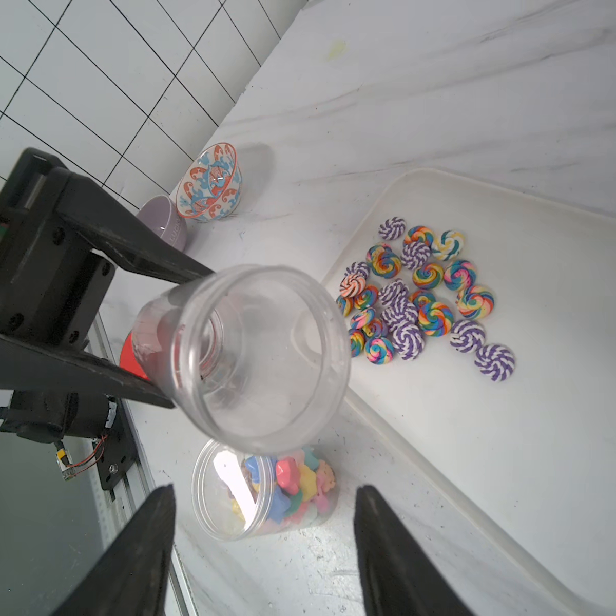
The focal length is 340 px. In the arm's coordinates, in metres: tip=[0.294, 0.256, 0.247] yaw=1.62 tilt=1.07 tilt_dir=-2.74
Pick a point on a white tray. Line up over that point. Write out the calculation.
White tray: at (583, 427)
Going straight down, the gripper lands at: (423, 511)
Error right in the picture ≈ 0.110 m
Error up in the picture ≈ 0.047 m
Picture right, in the arm's axes = (cos(yaw), sin(yaw)) = (cos(1.62), sin(1.62)) = (-0.049, 0.999)
Picture up, in the arm's axes = (-sin(yaw), cos(yaw)) = (-0.999, -0.049)
Move = error right × picture right + error up × picture up = 0.110 × (-0.049, 0.999) + 0.047 × (-0.999, -0.049) = (-0.052, 0.108) m
New position = tip + move = (0.294, 0.256) + (-0.052, 0.108) = (0.242, 0.364) m
Distance to move = √((-0.052)² + 0.108²) = 0.120 m
Lined up before the move (within 0.02 m)? 0.120 ≥ 0.02, so no
